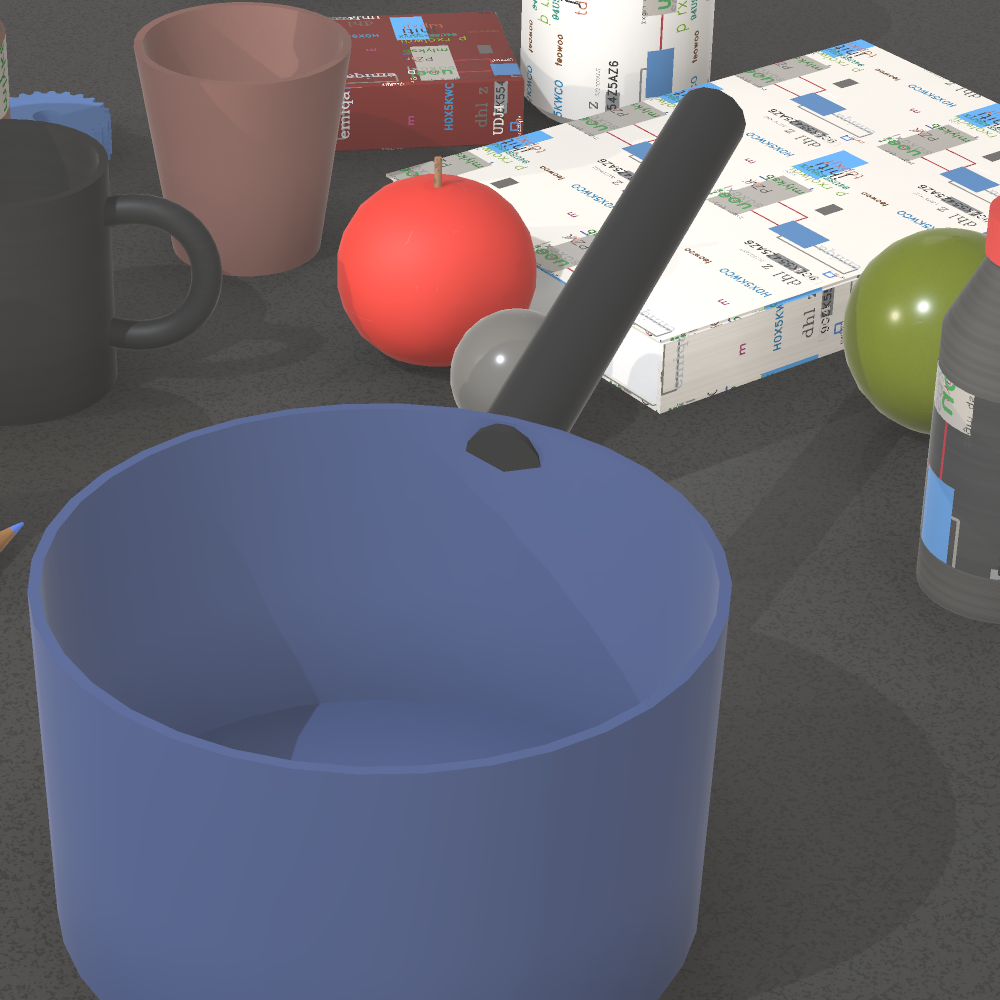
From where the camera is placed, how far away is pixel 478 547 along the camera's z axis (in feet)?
2.806

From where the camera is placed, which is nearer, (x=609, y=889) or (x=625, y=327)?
(x=609, y=889)

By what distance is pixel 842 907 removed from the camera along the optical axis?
0.813 m

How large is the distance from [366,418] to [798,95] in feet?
1.353

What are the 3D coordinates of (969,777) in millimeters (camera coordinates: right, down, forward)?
(128, 76, 864)

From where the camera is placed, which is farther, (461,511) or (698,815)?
(461,511)

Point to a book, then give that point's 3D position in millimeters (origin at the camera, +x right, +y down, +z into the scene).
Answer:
(768, 217), at (94, -99, 1108)

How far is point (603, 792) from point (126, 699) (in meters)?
0.170

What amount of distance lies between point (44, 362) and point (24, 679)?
15.2 cm

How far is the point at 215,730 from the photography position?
0.868 meters

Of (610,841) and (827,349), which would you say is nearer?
(610,841)

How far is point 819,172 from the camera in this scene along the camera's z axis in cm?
114.1

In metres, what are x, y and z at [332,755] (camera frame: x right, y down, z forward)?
(-0.045, 0.069, 0.859)

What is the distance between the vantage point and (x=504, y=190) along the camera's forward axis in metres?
1.122

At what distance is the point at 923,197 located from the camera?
3.691 feet

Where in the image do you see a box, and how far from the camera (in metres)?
(429, 82), 1.203 metres

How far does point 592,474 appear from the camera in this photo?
0.827 meters

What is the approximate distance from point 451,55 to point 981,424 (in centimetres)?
38.9

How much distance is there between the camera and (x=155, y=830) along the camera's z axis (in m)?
0.724
